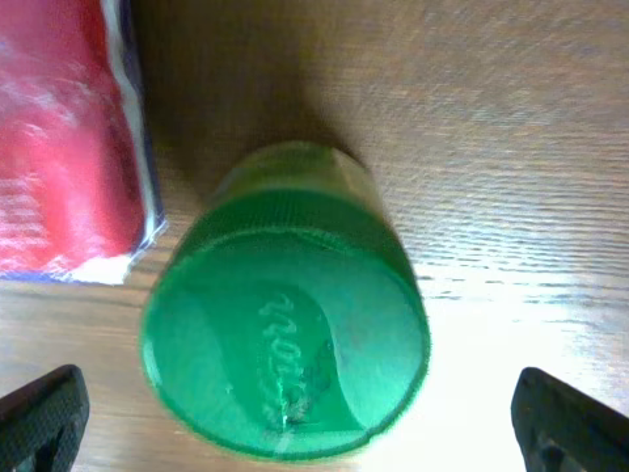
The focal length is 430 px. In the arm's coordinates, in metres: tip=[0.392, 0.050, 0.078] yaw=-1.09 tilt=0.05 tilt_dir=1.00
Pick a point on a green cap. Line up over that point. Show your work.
Green cap: at (286, 336)
Spot straight below the gripper: (294, 390)
Offset right in the image ≈ -0.001 m
Offset up in the image ≈ 0.020 m
Image right, in the arm's axes = (cos(yaw), sin(yaw)) = (cos(-1.09), sin(-1.09)) = (0.462, -0.887)
Image up, in the arm's axes = (-sin(yaw), cos(yaw)) = (0.887, 0.462)
Move = offset right × image right + offset up × image up = -0.001 × (0.462, -0.887) + 0.020 × (0.887, 0.462) = (0.017, 0.010) m
New position = tip + move = (0.392, 0.050) + (0.017, 0.010) = (0.409, 0.060) m
Length of the move = √(0.017² + 0.010²) = 0.01972 m
Lined up to begin with (within 0.02 m)? 0.01972 < 0.02, so yes
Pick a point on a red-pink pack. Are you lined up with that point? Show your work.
Red-pink pack: at (20, 190)
Spot straight below the gripper: (294, 390)
Offset right in the image ≈ -0.071 m
Offset up in the image ≈ 0.037 m
Image right, in the arm's axes = (cos(yaw), sin(yaw)) = (cos(-1.09), sin(-1.09)) = (0.462, -0.887)
Image up, in the arm's axes = (-sin(yaw), cos(yaw)) = (0.887, 0.462)
Move = offset right × image right + offset up × image up = -0.071 × (0.462, -0.887) + 0.037 × (0.887, 0.462) = (0.000, 0.080) m
New position = tip + move = (0.392, 0.050) + (0.000, 0.080) = (0.392, 0.130) m
Length of the move = √(0.000² + 0.080²) = 0.080 m
Lined up (within 0.02 m)? 0.080 ≥ 0.02, so no
